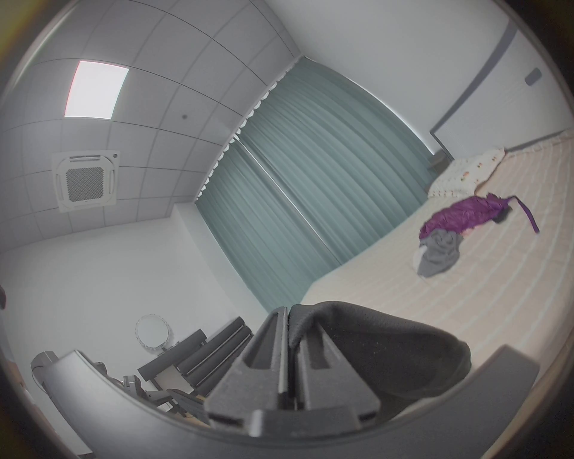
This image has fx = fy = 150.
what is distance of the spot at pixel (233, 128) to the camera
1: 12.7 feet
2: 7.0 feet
2: 7.0 feet
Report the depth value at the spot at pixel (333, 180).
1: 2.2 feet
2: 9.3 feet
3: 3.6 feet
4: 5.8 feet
4: 5.8 feet
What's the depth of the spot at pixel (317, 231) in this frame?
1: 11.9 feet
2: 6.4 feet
2: 6.4 feet
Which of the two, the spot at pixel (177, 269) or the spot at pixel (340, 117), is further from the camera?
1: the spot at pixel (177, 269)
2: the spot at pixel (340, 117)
1: the spot at pixel (177, 269)
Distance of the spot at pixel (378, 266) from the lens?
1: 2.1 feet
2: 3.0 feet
2: 3.0 feet
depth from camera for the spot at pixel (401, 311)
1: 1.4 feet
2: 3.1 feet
1: 1.4 feet
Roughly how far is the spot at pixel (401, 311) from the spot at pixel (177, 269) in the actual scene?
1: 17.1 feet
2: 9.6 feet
2: 9.6 feet
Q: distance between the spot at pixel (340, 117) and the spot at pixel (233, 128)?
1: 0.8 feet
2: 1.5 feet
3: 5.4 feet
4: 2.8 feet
3: 5.4 feet
